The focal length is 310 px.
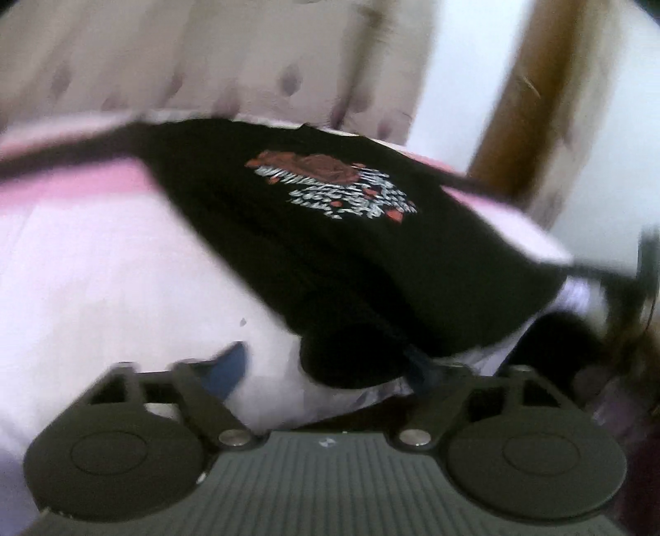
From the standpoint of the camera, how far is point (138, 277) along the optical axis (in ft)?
0.553

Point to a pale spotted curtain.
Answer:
[206, 62]

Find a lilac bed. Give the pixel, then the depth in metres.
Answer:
(103, 267), 0.163 metres

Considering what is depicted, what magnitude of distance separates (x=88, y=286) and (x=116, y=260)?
31mm

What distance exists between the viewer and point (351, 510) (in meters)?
0.039

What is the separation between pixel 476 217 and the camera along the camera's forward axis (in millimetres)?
428

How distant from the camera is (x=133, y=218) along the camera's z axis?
21.2 centimetres

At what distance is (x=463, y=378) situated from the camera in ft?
0.261

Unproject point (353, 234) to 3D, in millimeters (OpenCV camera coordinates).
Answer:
(24, -31, 259)

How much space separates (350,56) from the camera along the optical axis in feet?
1.893

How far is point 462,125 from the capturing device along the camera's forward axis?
2.784 ft

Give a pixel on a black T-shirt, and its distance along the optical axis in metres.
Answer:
(330,248), 0.239 metres

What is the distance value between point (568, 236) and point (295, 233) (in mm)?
1540

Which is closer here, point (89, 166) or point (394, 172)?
point (89, 166)

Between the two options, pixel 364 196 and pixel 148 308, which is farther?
pixel 364 196

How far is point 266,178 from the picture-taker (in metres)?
0.312

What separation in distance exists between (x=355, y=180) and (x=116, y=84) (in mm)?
502

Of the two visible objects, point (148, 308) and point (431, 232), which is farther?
point (431, 232)

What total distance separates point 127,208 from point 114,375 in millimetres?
203

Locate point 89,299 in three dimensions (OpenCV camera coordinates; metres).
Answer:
(-0.142, 0.017, 0.141)
